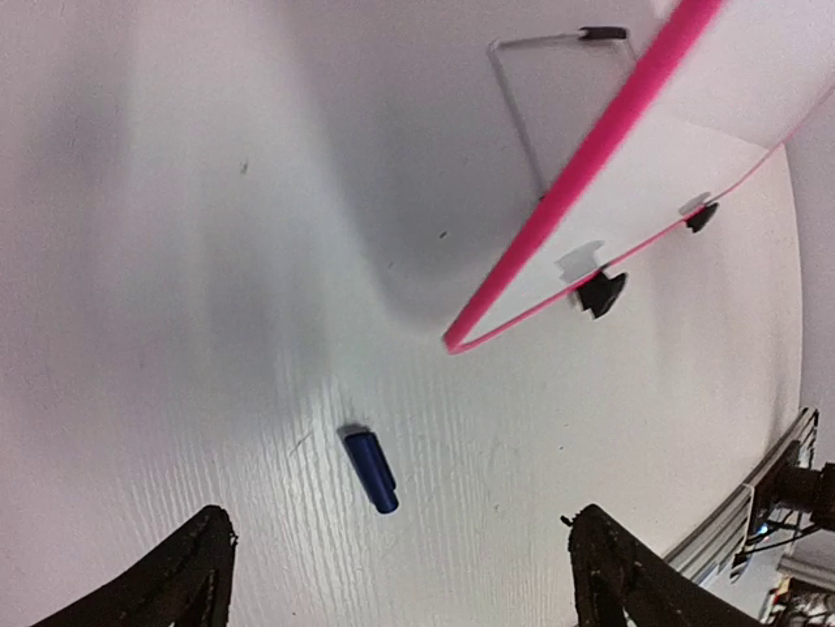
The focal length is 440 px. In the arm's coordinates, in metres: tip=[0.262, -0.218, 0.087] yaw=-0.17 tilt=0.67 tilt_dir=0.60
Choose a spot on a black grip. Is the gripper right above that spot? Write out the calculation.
Black grip: pixel (592, 33)
Where the gripper would land: (292, 428)
Error right in the image ~ 0.205 m
Error up in the image ~ 0.252 m
Image right, in the arm's axes = (cos(yaw), sin(yaw)) = (cos(-0.17), sin(-0.17)) = (0.986, -0.169)
Image up, in the arm's axes = (-sin(yaw), cos(yaw)) = (0.169, 0.986)
Move = error right * image right + error up * image up = 0.205 * (0.986, -0.169) + 0.252 * (0.169, 0.986) = (0.245, 0.214) m
New position = tip + move = (0.262, -0.218) + (0.245, 0.214) = (0.507, -0.004) m
Distance to move = sqrt(0.245**2 + 0.214**2) = 0.325 m
Lined up (within 0.02 m)? 0.325 >= 0.02, so no
